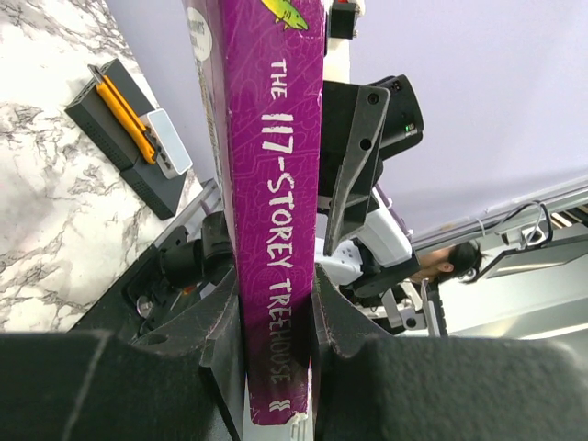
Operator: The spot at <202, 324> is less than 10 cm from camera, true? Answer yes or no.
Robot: yes
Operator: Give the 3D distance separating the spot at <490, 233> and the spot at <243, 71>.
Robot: 81.1 cm or so.
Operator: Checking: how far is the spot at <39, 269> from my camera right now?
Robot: Somewhere near 34.2 cm.
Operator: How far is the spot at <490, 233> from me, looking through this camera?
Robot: 76.5 cm.
